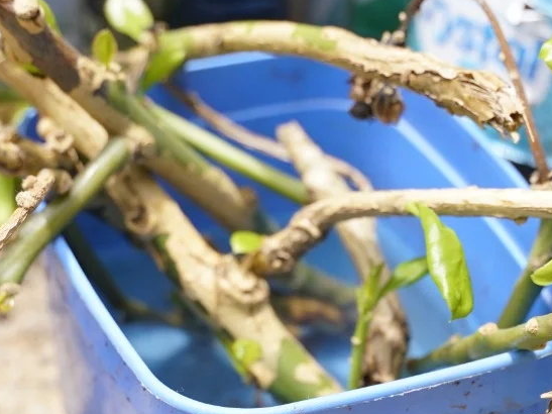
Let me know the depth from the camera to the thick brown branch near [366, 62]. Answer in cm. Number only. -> 61.3
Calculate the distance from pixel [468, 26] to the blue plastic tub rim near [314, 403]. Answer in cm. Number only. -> 23.9
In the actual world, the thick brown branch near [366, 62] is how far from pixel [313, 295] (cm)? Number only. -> 13.2
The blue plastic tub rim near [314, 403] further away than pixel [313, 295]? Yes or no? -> No
